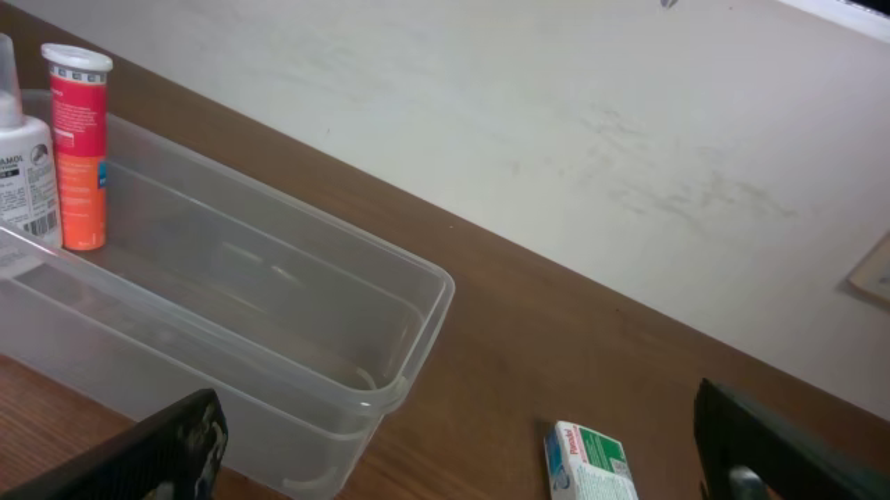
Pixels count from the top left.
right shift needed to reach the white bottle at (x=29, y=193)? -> no
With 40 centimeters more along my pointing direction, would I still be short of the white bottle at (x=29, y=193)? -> no
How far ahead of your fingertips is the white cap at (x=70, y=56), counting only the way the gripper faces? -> 22.0 centimeters
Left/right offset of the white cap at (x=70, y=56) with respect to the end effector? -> left: 22.5 centimeters
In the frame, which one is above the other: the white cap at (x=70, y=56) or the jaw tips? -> the white cap at (x=70, y=56)
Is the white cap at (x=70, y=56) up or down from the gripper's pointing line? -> up
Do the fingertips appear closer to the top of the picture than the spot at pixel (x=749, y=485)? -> yes
